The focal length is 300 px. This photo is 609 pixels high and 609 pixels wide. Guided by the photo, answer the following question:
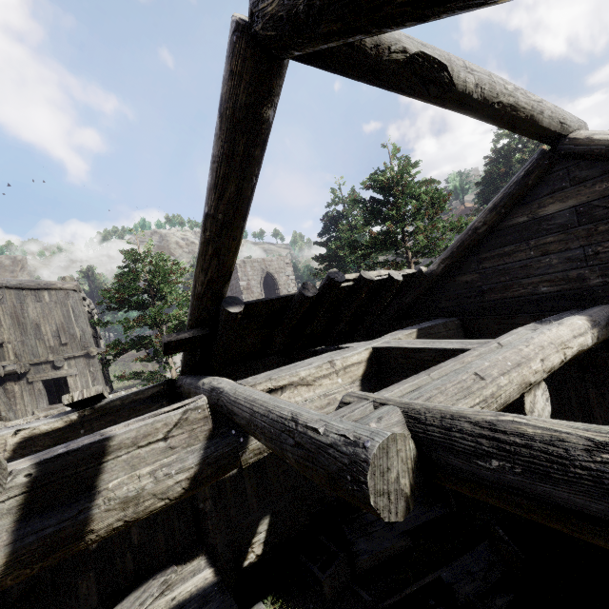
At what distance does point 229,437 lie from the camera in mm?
3244

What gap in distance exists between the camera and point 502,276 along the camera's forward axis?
210 inches

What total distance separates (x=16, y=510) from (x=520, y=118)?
6477 mm

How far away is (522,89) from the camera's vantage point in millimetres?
3723

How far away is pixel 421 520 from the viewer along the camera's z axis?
232 inches

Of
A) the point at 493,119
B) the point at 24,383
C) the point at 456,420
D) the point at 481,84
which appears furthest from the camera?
the point at 24,383

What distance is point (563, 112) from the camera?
4.21m

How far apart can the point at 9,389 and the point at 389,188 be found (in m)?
15.7

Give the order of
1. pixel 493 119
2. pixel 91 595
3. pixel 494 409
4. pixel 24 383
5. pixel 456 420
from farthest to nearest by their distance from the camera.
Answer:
pixel 24 383 → pixel 91 595 → pixel 493 119 → pixel 494 409 → pixel 456 420

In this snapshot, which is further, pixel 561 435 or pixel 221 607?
pixel 221 607

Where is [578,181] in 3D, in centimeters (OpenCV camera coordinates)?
(396, -178, 441)

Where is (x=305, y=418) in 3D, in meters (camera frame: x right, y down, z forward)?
(0.01, 0.76, 2.02)

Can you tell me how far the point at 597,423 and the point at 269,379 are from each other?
502cm

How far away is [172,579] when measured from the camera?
462 centimetres

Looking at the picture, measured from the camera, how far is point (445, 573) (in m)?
4.98

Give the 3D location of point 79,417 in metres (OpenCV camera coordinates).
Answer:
(-3.35, 1.68, 4.54)

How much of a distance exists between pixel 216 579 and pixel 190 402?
3476 millimetres

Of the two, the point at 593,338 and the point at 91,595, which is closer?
the point at 593,338

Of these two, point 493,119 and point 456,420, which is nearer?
point 456,420

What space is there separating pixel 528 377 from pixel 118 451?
142 inches

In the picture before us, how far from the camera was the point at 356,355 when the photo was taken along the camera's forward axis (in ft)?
14.0

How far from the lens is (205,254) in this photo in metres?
3.48

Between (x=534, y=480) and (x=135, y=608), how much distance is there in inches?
224
